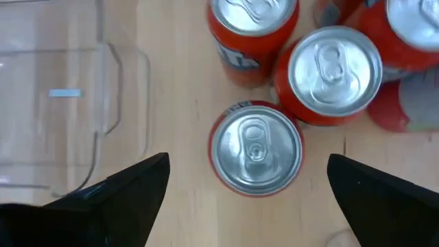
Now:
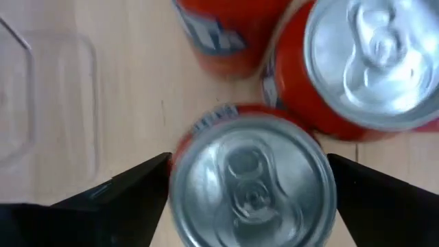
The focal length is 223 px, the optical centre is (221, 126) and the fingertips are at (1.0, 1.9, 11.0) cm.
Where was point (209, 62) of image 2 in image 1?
[235, 75]
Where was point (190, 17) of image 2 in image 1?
[225, 48]
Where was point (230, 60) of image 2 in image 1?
[249, 73]
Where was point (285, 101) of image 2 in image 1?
[279, 100]
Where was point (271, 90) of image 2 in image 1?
[274, 94]
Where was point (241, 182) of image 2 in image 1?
[251, 142]
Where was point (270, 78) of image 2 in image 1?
[273, 87]
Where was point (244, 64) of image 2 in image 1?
[258, 76]
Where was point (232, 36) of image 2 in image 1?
[250, 60]
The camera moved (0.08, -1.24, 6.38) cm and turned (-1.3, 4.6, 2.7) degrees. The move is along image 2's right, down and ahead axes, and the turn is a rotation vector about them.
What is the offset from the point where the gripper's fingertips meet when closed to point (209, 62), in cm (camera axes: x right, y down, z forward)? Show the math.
Same point in image 1: (235, 75)
Lens distortion: small
With the camera's turn undone = (235, 75) rotated by (1.3, -4.6, -2.7) degrees = (215, 70)
Parallax in y = 70 − 62 = 8 px, too small to triangulate
Estimated depth ≈ 15.7 cm
Right of the camera = (x − centre x) × depth / focal length = (209 − 221) × 15.7 / 223 = -0.8 cm
Down from the camera = (y − centre y) × depth / focal length = (62 − 126) × 15.7 / 223 = -4.5 cm
Offset = (right, down, depth) − fingertips = (-0.8, -4.5, 15.7) − (1.0, 1.9, 11.0) = (-1.8, -6.4, 4.7) cm
Between the fingers? no
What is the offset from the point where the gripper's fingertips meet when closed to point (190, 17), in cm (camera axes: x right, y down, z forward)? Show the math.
Same point in image 1: (225, 48)
Lens distortion: small
With the camera's turn undone = (225, 48) rotated by (1.3, -4.6, -2.7) degrees = (203, 42)
Parallax in y = 42 − 17 = 25 px
Pixels from centre = 42 − 126 = -84 px
Depth = (focal length × move down − pixels from centre × move ahead) / parallax = (223 × (-1.24) − (-84) × 6.38) / 25 = (-276.52 − (-535.92)) / 25 = 259.4 / 25 = 10.4 cm
Right of the camera = (x − centre x) × depth / focal length = (190 − 221) × 10.4 / 223 = -1.4 cm
Down from the camera = (y − centre y) × depth / focal length = (17 − 126) × 10.4 / 223 = -5.1 cm
Offset = (right, down, depth) − fingertips = (-1.4, -5.1, 10.4) − (1.0, 1.9, 11.0) = (-2.4, -7.0, -0.6) cm
Between the fingers? no
